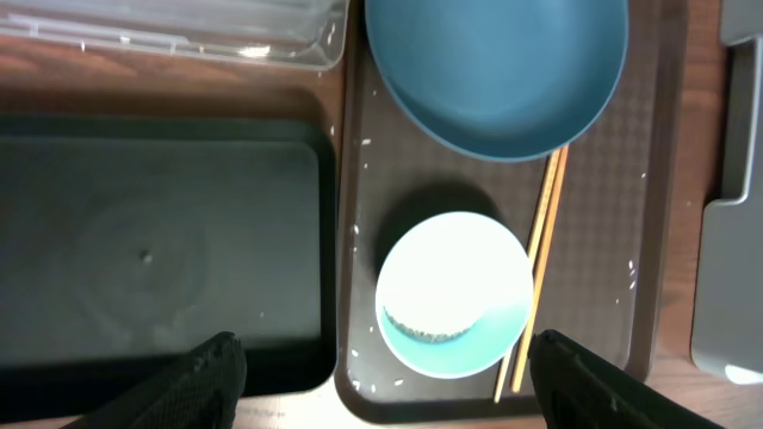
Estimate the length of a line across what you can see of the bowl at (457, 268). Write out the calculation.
True size ≈ 12.6 cm
Edges: (454, 212), (454, 378)
Size in pixels = 378 - 212 = 166 px
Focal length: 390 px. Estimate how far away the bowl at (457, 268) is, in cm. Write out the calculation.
Depth = focal length × true size / size in pixels = 390 × 12.6 / 166 = 29.6 cm
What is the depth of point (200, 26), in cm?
27.3
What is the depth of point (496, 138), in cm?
30.8
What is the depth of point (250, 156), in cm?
28.5
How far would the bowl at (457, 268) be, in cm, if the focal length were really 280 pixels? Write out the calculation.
Depth = focal length × true size / size in pixels = 280 × 12.6 / 166 = 21.3 cm
